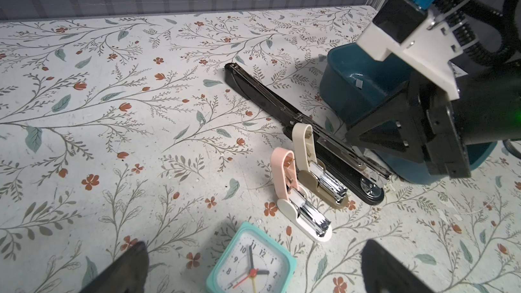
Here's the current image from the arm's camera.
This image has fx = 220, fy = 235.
Input: Alignment to the teal clock at (250,275), two components please: lateral and vertical.
A. 2 millimeters left, 99 millimeters up
B. 2 millimeters left, 99 millimeters down
Output: B
Input: how much further forward from fingertips to the teal clock at (250,275)
A. 76 millimeters
B. 51 millimeters
Output: B
